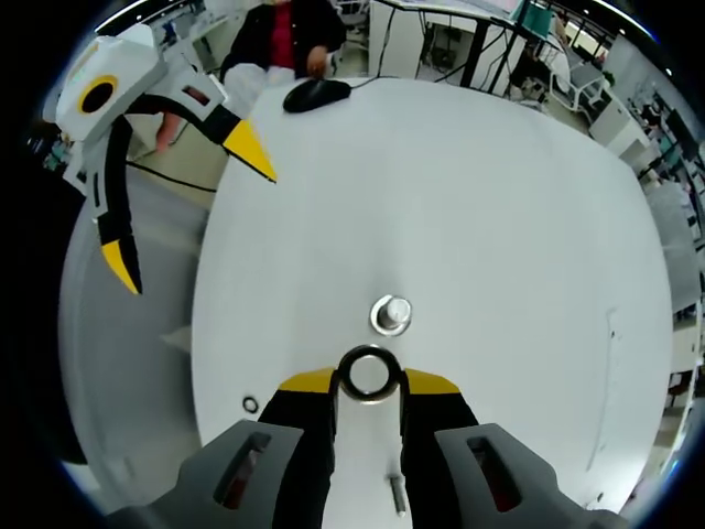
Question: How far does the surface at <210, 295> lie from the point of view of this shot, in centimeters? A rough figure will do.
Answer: 21 cm

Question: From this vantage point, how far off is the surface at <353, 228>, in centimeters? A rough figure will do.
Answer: 23 cm

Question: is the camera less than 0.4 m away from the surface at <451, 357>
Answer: yes

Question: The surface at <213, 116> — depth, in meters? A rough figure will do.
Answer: 0.10 m

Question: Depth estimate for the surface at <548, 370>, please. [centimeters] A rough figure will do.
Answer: 18 cm

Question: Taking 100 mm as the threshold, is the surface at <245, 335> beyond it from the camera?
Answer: yes

